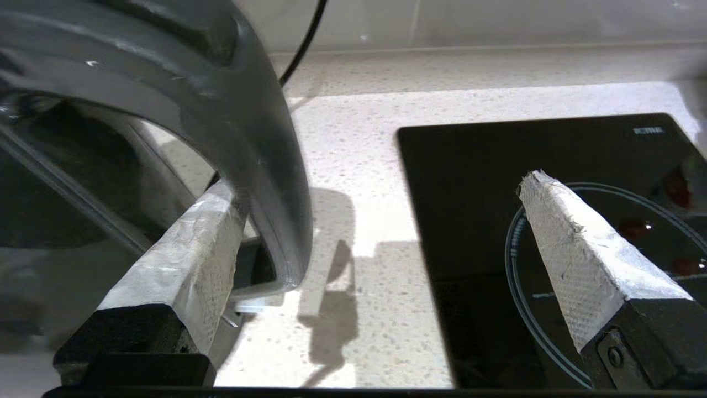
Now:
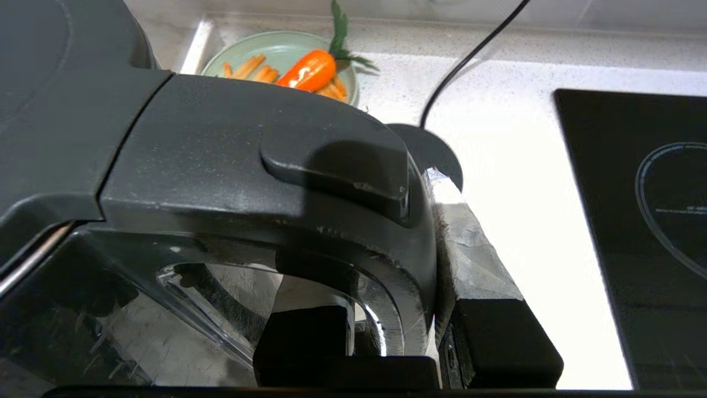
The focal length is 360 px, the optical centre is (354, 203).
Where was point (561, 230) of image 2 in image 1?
[405, 354]
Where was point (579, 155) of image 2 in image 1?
[430, 224]
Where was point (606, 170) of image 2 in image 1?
[468, 242]
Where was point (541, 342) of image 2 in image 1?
on the gripper
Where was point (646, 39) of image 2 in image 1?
[501, 53]
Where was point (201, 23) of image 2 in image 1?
out of view
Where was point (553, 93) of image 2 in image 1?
[397, 133]
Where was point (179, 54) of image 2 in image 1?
out of view
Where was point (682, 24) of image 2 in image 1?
[537, 33]
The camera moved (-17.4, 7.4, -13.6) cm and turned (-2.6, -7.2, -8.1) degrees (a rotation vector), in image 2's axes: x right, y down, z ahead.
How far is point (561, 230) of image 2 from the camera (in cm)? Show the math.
Match in image 1: (405, 354)
Lens distortion: small
Corrected for the turn = (405, 354) rotated by (2.6, 7.2, 8.1) degrees = (430, 347)
Disparity in x = 430 − 561 = -131 px
Pixels from centre = 430 − 354 = 76 px
Depth = (focal length × move right − pixels from centre × move ahead) ÷ disparity = (360 × (-17.4) − 76 × (-13.6)) ÷ (-131) = (-6264 − (-1033.6)) ÷ (-131) = -5230.4 ÷ (-131) = 39.9 cm
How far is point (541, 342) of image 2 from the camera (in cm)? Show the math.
Match in image 1: it moves with the camera, so can't triangulate
Depth by eye ≈ 7.2 cm
